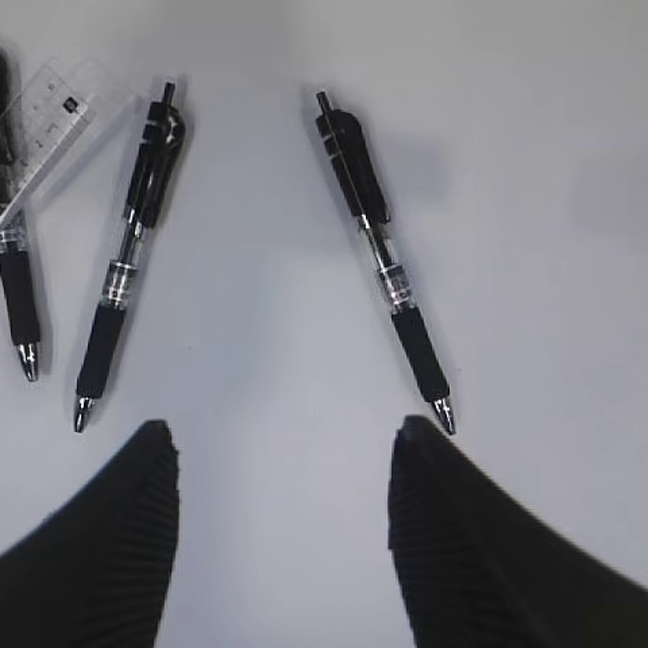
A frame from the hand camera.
### What move in the plane at right angles to the fingers makes the tool tip face the ruler @ [49, 114] head-on (inches)? Roughly is fine.
left by 3 inches, then up by 1 inch

### how far forward must the claw go to be level with the ruler @ [49, 114]
(in inches) Roughly is fine.
7 inches

